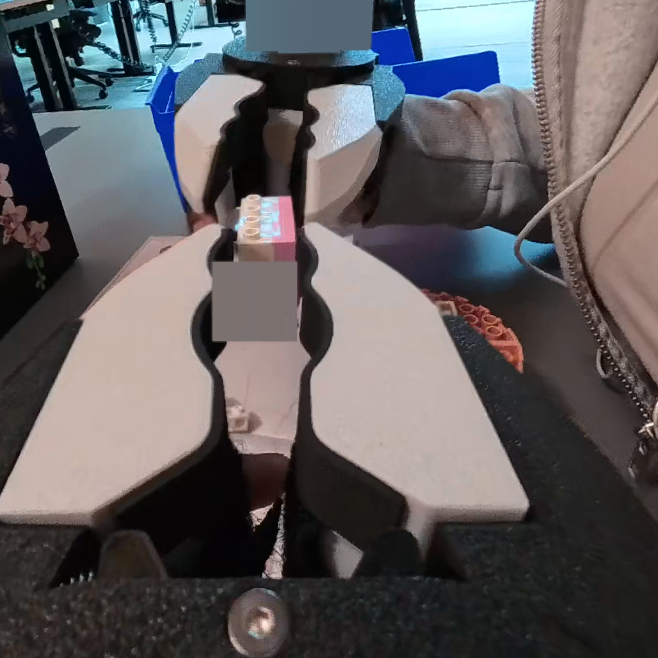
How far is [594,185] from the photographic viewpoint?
0.23m

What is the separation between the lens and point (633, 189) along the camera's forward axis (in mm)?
201

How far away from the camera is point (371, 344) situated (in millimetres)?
91

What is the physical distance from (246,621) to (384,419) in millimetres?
33

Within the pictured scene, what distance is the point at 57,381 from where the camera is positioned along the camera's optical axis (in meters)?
0.08

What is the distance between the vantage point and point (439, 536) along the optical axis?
68 millimetres

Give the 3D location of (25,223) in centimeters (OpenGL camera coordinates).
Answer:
(-21.4, 7.5, -32.8)

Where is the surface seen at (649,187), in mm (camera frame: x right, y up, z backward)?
(110, 52, -194)

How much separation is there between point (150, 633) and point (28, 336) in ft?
1.08

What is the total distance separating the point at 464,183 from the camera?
29.6 centimetres

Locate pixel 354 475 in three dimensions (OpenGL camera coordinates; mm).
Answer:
(2, -18, -71)

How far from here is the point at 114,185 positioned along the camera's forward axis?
518 millimetres

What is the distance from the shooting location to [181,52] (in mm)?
4362

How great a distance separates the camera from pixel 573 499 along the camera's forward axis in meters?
0.07
